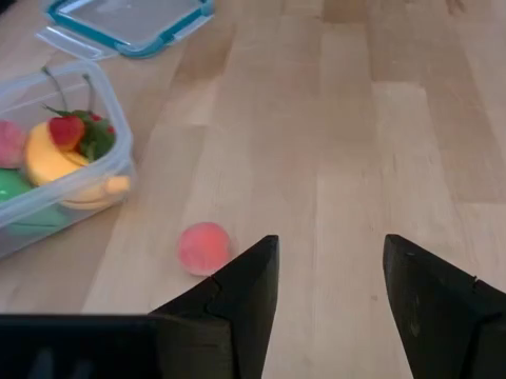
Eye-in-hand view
[INFO] fingers to the yellow banana located at <55, 158> forward along the gripper's axis: 12.6 centimetres
[INFO] the yellow banana located at <55, 158> left/right of gripper: left
